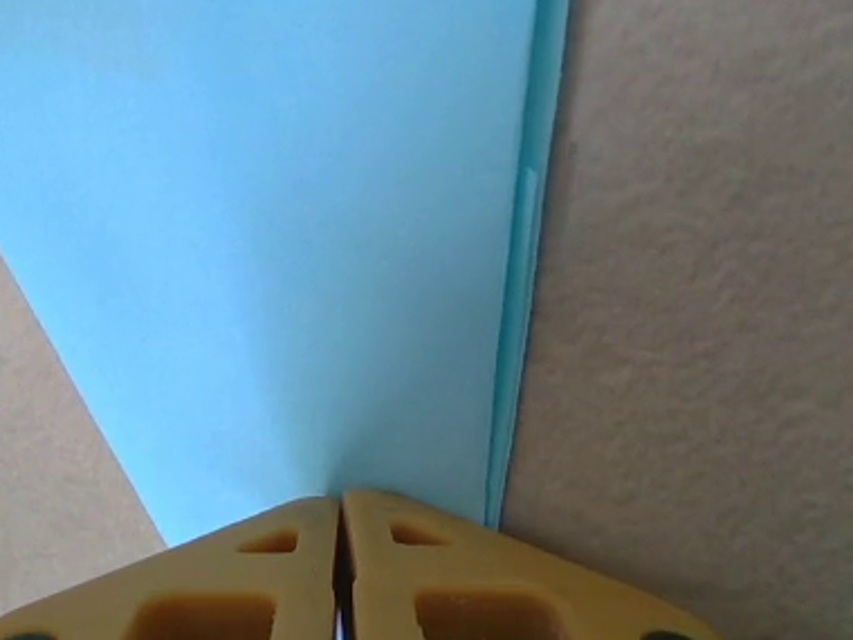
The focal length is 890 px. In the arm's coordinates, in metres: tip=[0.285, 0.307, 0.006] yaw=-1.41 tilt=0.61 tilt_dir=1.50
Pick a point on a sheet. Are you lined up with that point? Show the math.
Sheet: at (263, 131)
Spot straight below the gripper: (353, 533)
Offset right in the picture: about -0.008 m
Offset up in the picture: about 0.043 m
Picture right, in the arm's axes = (cos(yaw), sin(yaw)) = (cos(-1.41), sin(-1.41)) = (0.160, -0.987)
Picture up, in the arm's axes = (-sin(yaw), cos(yaw)) = (0.987, 0.160)
Move = offset right * picture right + offset up * picture up = -0.008 * (0.160, -0.987) + 0.043 * (0.987, 0.160) = (0.041, 0.015) m
Target = tip + move = (0.285, 0.307) + (0.041, 0.015) = (0.326, 0.322) m
Length of the move = sqrt(0.041^2 + 0.015^2) = 0.044 m
Lined up (within 0.02 m)? 0.044 >= 0.02, so no
